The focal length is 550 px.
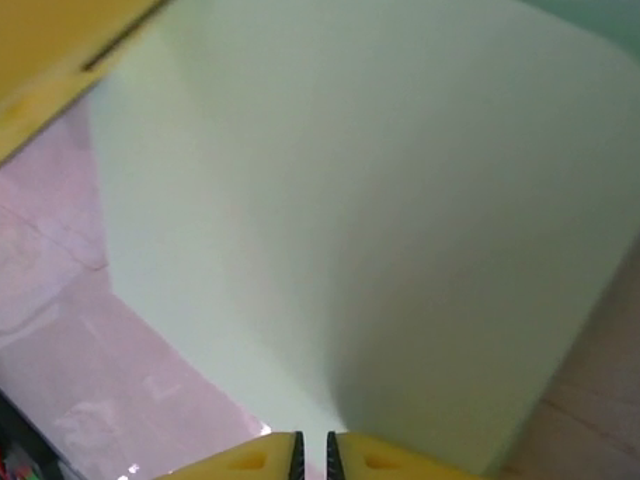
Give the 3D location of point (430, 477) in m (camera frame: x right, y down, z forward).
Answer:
(0.014, 0.031, 0.071)

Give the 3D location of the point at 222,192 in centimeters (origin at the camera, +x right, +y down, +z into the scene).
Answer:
(-1.7, -0.8, 9.4)

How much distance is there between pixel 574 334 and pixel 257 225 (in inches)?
1.99

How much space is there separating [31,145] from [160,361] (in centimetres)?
6.5

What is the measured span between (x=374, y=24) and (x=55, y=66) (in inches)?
1.45

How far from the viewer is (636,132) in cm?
5.0

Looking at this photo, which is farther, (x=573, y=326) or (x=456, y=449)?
(x=456, y=449)

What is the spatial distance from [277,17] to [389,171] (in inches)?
0.97

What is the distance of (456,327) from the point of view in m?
0.07

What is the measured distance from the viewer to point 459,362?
75 millimetres

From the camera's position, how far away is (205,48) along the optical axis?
0.08 metres

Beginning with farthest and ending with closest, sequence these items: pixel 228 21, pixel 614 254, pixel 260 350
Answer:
pixel 260 350
pixel 228 21
pixel 614 254

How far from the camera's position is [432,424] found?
0.275ft

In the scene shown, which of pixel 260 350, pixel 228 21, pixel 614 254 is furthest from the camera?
pixel 260 350

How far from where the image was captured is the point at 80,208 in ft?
0.44

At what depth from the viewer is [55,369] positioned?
21.4 centimetres

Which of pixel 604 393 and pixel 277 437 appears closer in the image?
pixel 604 393

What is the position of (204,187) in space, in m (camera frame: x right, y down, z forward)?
(-0.021, -0.009, 0.097)

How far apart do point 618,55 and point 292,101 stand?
4.0 cm

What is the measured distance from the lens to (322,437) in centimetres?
10.6

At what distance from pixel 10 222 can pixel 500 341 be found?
0.535 ft

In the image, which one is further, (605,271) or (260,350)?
(260,350)

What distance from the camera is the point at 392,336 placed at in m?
0.08
